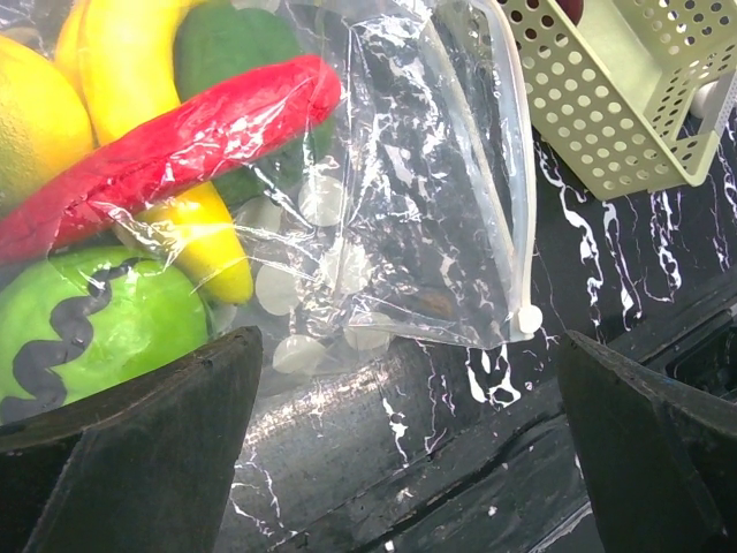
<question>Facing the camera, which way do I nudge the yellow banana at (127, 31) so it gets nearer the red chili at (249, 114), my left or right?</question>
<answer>Left</answer>
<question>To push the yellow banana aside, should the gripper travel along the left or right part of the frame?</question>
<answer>Left</answer>
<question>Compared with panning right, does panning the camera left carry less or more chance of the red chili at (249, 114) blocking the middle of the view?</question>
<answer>More</answer>
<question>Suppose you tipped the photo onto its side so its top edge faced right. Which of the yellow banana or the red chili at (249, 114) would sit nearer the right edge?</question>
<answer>The yellow banana</answer>
